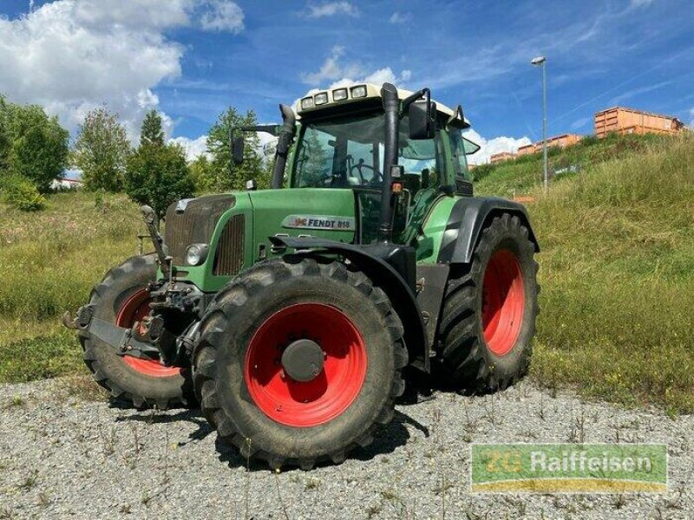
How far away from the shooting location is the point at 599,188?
40.9ft

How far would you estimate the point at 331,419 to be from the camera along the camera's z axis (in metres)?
3.48

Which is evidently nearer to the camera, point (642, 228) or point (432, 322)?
point (432, 322)

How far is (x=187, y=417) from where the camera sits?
4.51m

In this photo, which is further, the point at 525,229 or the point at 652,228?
the point at 652,228

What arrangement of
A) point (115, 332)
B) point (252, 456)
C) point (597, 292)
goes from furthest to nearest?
point (597, 292) → point (115, 332) → point (252, 456)

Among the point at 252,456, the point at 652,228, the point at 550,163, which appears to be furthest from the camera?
the point at 550,163

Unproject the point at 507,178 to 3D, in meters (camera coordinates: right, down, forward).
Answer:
(7.46, -3.78, 27.38)

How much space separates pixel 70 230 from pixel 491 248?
17.5 m

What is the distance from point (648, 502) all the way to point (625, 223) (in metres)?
9.29

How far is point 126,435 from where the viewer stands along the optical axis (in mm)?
4090

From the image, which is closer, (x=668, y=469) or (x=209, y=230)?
(x=668, y=469)

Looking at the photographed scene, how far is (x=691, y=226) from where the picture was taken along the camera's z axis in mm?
10539

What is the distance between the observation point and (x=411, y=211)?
499cm

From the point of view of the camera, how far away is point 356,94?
4.64m

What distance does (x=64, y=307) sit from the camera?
9273 mm

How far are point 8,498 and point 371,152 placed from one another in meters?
3.40

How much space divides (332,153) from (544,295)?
170 inches

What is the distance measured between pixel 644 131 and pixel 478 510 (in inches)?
960

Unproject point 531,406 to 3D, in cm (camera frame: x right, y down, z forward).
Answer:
(140, 112, 446)

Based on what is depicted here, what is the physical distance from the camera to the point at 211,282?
4.02 meters

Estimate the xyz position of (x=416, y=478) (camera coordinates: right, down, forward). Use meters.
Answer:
(0.39, 1.21, 3.24)

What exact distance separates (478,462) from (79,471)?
236 cm
